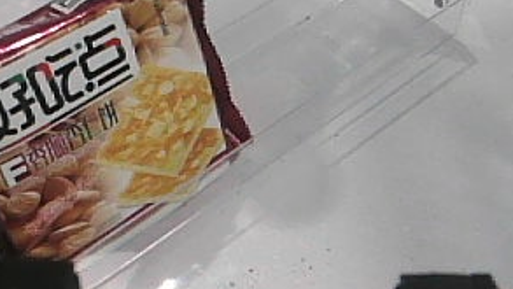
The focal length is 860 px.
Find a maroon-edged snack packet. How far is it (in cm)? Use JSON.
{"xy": [83, 116], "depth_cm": 38.0}
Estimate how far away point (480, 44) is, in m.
0.53
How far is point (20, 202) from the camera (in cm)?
37.7
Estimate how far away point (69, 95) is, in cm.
37.2
